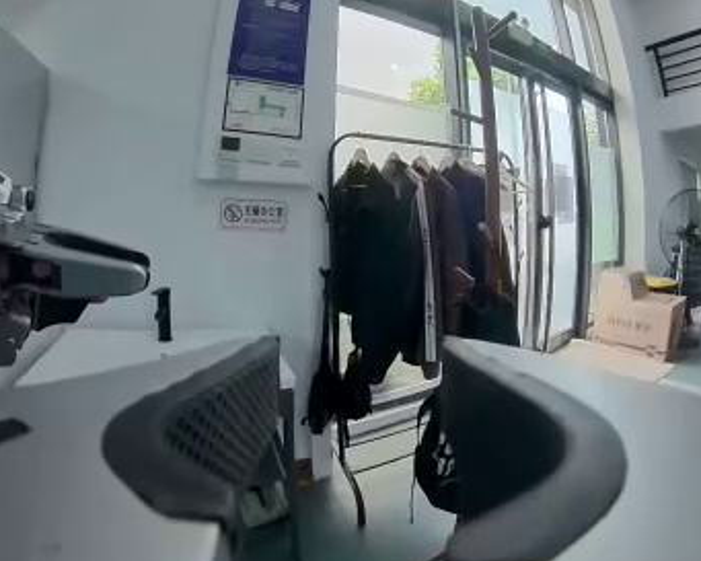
range to the bag at (434, 453): 0.6 m
range to the point at (118, 99): 0.8 m
range to the point at (646, 188): 2.5 m
range to the point at (578, 237): 2.5 m
range to the point at (393, 64): 1.5 m
range to the point at (101, 204): 0.9 m
the point at (321, 329) depth (from camera): 1.3 m
the point at (564, 89) z-depth: 2.1 m
